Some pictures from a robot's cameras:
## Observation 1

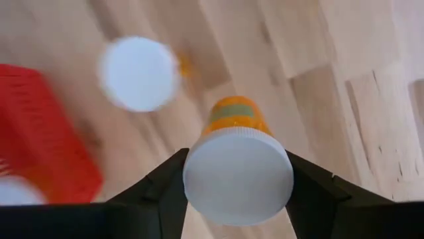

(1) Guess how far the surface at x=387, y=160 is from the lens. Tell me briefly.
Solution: Approximately 7.9 in.
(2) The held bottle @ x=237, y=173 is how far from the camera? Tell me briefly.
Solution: It's roughly 3.2 in from the lens.
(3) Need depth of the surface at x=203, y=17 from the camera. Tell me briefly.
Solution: The camera is 7.0 in from the surface at x=203, y=17.
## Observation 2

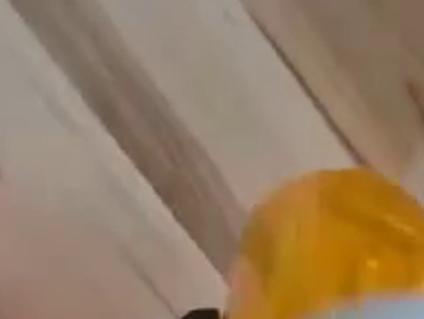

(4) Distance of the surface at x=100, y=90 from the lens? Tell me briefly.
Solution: Looks like 6.9 in.
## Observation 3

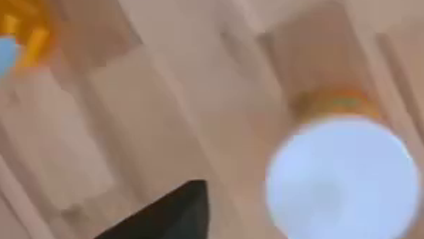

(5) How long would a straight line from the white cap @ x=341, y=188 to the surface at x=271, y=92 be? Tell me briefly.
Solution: I get 2.9 in.
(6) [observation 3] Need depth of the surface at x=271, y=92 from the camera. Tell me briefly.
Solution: About 7.7 in.
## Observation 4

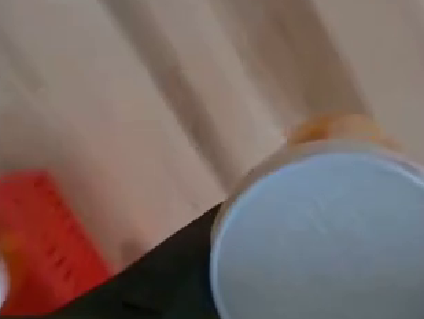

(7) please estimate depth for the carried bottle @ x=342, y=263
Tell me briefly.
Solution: It's roughly 2.9 in from the lens.
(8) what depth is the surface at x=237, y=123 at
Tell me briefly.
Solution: The camera is 8.9 in from the surface at x=237, y=123.
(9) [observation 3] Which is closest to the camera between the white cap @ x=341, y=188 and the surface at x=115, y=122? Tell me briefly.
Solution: The white cap @ x=341, y=188 is in front.
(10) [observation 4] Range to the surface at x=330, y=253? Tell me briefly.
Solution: It's roughly 2.9 in from the lens.
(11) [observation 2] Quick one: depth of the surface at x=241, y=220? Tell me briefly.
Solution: Depth: 6.9 in.
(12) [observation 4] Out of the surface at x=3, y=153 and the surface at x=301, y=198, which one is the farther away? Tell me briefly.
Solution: My answer is the surface at x=3, y=153.
